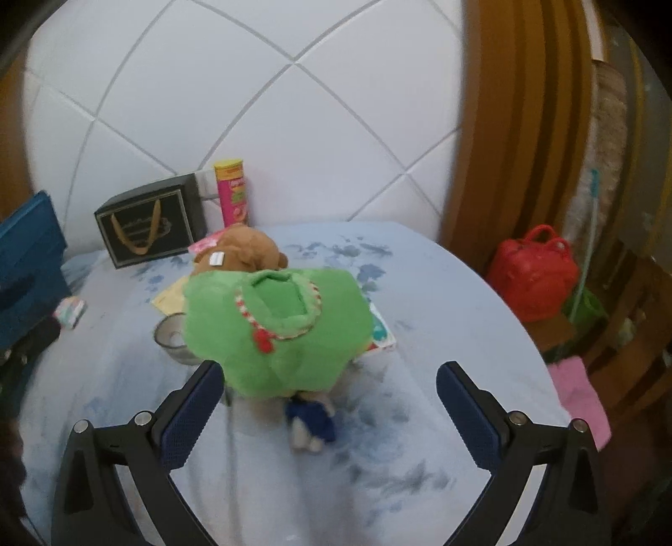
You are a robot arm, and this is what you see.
Question: what depth is the spot at 198,350 at
a. 0.49 meters b. 0.22 meters
Answer: b

Question: The spot at 443,307 or the spot at 395,505, which one's closer?
a. the spot at 395,505 b. the spot at 443,307
Answer: a

Question: How much farther into the scene does the spot at 332,271 lie than the spot at 291,404?
a. 0.03 meters b. 0.06 meters
Answer: b

Question: What's the distance from my viewpoint to the spot at 269,267?
a. 0.13 meters b. 0.46 meters c. 0.89 meters d. 0.24 meters
Answer: b

Question: How far is the spot at 264,85 from me, looking through this camera?
a. 0.25 meters b. 0.47 meters
Answer: b

